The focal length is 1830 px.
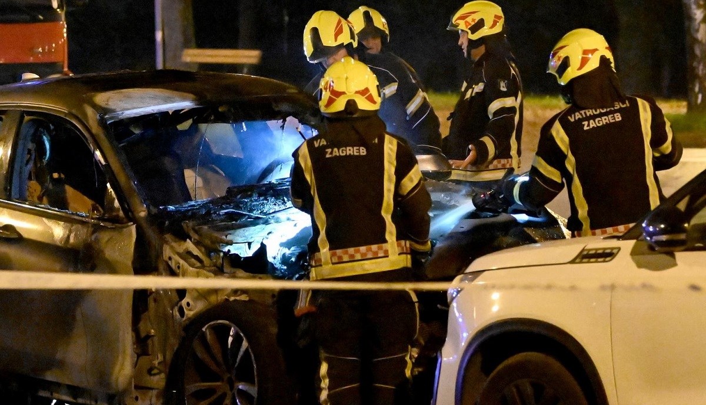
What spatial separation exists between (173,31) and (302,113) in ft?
33.0

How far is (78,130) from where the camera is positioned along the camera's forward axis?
9.40 meters

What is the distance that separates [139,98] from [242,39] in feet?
86.6

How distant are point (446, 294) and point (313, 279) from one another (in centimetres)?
85

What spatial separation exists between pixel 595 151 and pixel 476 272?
1.09 m

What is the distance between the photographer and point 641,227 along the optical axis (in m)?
6.80

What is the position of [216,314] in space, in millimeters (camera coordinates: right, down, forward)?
(-640, 525, 8547)

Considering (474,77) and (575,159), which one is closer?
(575,159)

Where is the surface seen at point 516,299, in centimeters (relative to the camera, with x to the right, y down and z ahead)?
(63, 38, 709)

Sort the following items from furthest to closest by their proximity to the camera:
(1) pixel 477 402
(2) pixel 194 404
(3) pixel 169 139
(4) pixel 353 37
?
(4) pixel 353 37, (3) pixel 169 139, (2) pixel 194 404, (1) pixel 477 402

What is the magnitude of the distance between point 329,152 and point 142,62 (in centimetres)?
3608

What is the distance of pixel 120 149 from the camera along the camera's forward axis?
9367 millimetres

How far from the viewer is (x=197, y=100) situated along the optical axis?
10.4 metres

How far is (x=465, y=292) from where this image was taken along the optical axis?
7.56 meters

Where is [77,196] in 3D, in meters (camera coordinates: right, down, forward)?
(-1.49, -0.03, 9.86)

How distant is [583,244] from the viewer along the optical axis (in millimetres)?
7176

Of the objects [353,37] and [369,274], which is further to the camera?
[353,37]

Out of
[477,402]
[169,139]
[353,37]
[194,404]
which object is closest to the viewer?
[477,402]

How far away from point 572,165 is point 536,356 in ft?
5.48

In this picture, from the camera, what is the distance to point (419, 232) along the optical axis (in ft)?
26.9

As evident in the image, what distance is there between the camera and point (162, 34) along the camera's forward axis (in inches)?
837

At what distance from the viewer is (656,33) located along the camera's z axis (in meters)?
27.9

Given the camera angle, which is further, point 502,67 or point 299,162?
point 502,67
